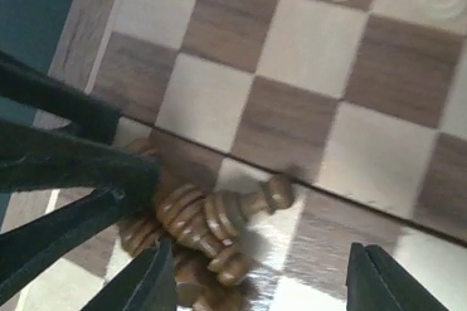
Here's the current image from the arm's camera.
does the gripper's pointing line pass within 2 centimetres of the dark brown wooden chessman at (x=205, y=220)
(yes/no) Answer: no
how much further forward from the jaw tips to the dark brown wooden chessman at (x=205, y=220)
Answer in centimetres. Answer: 5.1 centimetres
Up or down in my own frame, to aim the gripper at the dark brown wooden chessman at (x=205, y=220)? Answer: down
